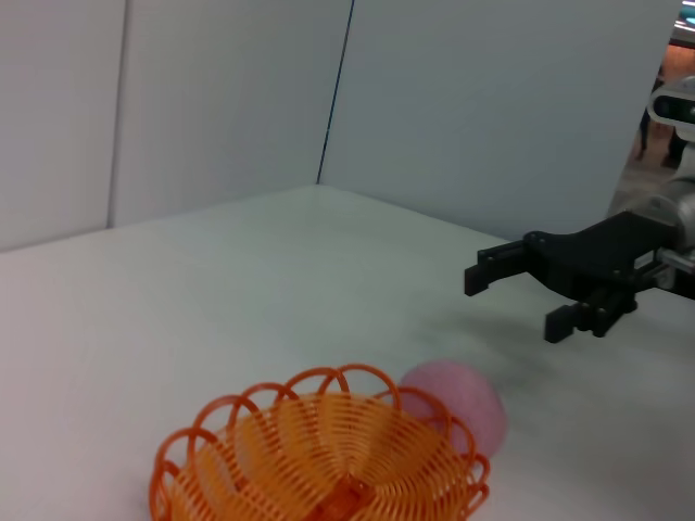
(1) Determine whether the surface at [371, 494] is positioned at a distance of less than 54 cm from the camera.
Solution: Yes.
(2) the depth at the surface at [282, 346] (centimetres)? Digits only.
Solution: 46.8
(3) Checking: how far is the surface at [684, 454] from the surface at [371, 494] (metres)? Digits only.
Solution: 0.248
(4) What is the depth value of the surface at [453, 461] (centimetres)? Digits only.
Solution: 31.5
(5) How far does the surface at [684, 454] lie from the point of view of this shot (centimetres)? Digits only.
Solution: 43.9
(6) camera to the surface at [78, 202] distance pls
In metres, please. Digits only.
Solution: 0.560
